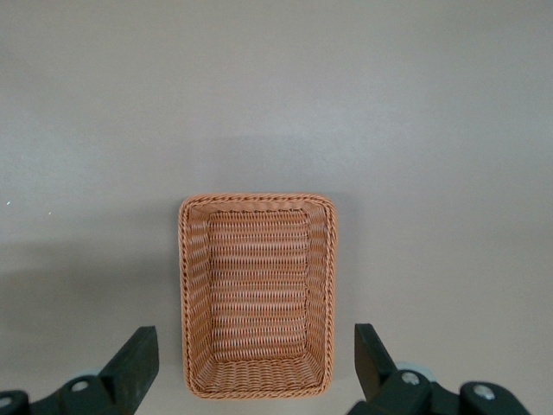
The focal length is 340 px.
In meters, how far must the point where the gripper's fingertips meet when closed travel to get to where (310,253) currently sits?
0.407

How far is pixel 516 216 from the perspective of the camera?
580 millimetres

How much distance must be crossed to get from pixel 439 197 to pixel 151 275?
1.684 feet

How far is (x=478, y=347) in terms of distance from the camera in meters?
0.609

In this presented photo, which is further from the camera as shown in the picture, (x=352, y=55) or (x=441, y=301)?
(x=441, y=301)

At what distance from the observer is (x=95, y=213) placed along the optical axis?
0.560m

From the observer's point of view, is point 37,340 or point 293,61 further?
point 37,340

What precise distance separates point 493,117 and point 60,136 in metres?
0.721

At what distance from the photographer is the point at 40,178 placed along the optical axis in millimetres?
550

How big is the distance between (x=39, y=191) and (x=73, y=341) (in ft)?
0.877

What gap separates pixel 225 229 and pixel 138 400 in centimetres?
43.9

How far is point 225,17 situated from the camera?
1.727 ft

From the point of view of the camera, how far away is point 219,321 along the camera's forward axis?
58.1cm

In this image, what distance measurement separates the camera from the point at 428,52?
54.1 centimetres

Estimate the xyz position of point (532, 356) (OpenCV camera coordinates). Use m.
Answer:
(0.471, 0.274, 0.615)

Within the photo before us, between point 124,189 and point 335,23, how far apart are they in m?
0.438

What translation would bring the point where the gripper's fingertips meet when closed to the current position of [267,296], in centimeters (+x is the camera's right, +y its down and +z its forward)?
(-0.9, 9.1, 41.4)

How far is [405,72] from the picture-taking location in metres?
0.545

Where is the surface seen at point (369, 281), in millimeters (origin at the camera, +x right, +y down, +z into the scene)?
(160, 128, 588)

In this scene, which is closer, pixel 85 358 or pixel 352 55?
pixel 352 55

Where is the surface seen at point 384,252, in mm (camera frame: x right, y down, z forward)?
(185, 77, 582)

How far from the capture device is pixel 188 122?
0.545 m

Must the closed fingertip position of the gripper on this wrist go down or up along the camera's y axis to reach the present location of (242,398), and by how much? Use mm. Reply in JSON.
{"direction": "down", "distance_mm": 248}

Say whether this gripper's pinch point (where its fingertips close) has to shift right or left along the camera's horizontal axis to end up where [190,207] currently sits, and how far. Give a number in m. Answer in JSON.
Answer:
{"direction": "left", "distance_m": 0.124}

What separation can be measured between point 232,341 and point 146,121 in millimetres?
400
